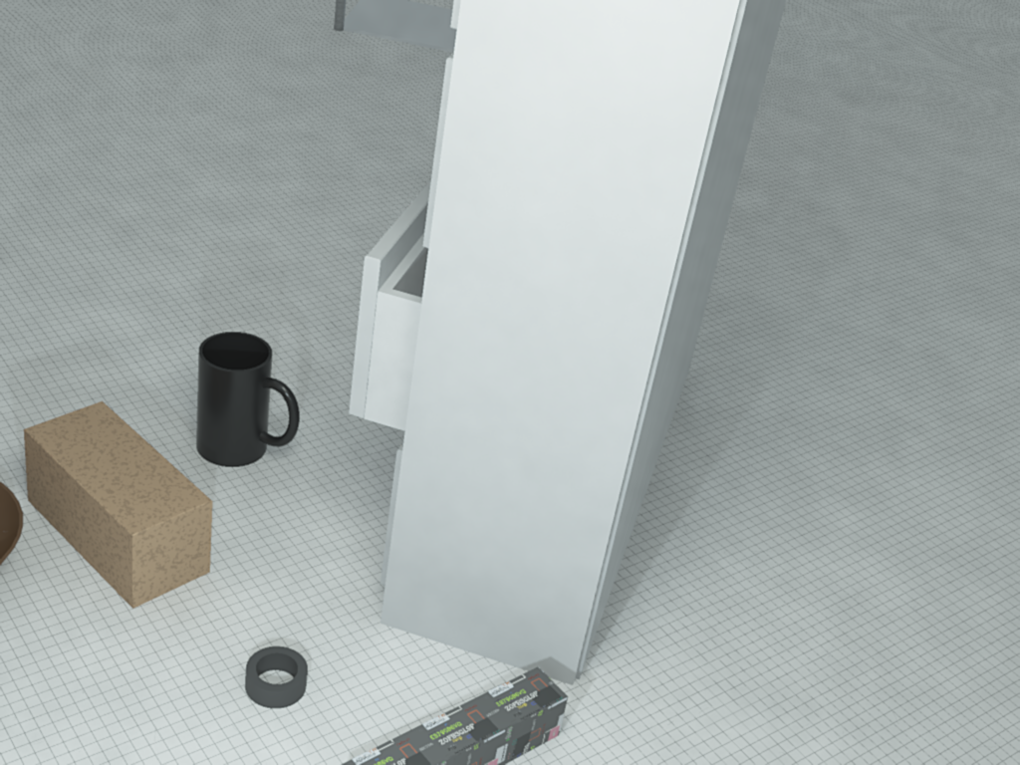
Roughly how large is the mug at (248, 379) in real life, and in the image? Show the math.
Real size ≈ 12.1 cm
Edge pixels: (248, 333), (248, 464)
Apparent size = 464 - 333 = 131 px
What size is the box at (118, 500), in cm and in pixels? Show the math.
Real size ≈ 18.5 cm
Edge pixels: (41, 423), (196, 578)
Apparent size = √((196 - 41)² + (578 - 423)²) = 219 px
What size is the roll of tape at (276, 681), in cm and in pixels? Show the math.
Real size ≈ 4.9 cm
Edge pixels: (276, 646), (276, 708)
Apparent size = 708 - 646 = 62 px
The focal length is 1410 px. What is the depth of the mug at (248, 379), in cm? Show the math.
Distance = focal length · real size / apparent size = 1410 · 12.1 / 131 = 130.2 cm
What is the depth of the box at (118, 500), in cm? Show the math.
Distance = focal length · real size / apparent size = 1410 · 18.5 / 219 = 119.1 cm
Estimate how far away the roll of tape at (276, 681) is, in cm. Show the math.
Distance = focal length · real size / apparent size = 1410 · 4.9 / 62 = 111.4 cm
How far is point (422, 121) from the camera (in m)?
1.985
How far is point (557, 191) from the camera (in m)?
0.911
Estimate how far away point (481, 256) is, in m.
0.952
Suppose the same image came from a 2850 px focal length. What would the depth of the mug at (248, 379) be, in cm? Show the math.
Distance = focal length · real size / apparent size = 2850 · 12.1 / 131 = 263.2 cm
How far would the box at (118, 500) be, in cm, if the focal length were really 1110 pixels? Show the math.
Distance = focal length · real size / apparent size = 1110 · 18.5 / 219 = 93.8 cm
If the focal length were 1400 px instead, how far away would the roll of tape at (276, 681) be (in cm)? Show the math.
Distance = focal length · real size / apparent size = 1400 · 4.9 / 62 = 110.6 cm
